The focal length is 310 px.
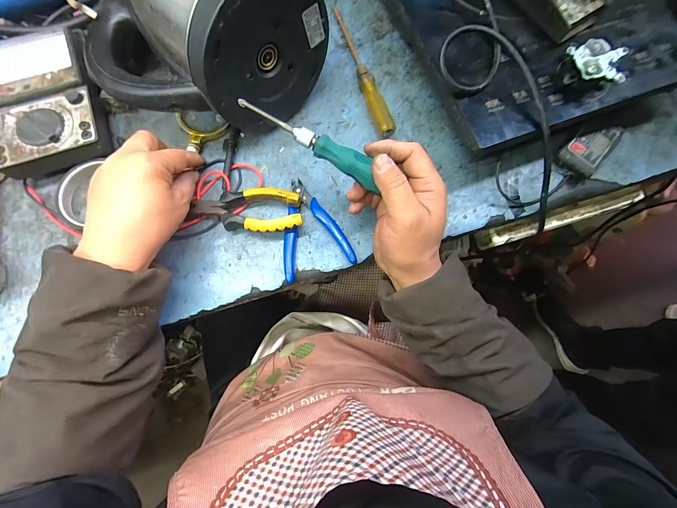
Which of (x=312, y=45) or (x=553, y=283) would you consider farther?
(x=553, y=283)

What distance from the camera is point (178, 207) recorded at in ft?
1.023

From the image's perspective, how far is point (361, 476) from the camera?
160 mm

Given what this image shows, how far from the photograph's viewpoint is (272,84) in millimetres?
343

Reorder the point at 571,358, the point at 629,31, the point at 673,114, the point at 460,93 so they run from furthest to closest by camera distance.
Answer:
1. the point at 571,358
2. the point at 673,114
3. the point at 629,31
4. the point at 460,93

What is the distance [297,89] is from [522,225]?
32.9 cm

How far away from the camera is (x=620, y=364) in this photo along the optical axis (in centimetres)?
94.4

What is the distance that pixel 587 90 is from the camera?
13.60 inches

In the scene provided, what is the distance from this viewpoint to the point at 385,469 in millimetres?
169

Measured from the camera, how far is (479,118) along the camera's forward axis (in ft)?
1.093

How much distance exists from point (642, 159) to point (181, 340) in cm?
117.8

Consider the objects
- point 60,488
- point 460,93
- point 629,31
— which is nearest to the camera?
point 60,488

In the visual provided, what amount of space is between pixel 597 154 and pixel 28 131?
652 millimetres

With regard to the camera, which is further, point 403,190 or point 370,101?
point 370,101

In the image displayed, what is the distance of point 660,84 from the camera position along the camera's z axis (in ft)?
1.089

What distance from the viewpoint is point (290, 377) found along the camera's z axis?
1.163ft

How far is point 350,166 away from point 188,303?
0.231 metres

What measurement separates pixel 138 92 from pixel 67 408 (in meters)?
0.296

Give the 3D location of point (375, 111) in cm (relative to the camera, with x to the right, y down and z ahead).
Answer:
(4.6, -17.3, 38.0)

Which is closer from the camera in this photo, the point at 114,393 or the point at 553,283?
the point at 114,393

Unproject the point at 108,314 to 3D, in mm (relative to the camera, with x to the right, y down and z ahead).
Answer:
(-196, 52, 265)

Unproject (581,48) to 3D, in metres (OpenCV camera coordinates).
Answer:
(0.257, -0.217, 0.330)

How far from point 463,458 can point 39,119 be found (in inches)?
20.99
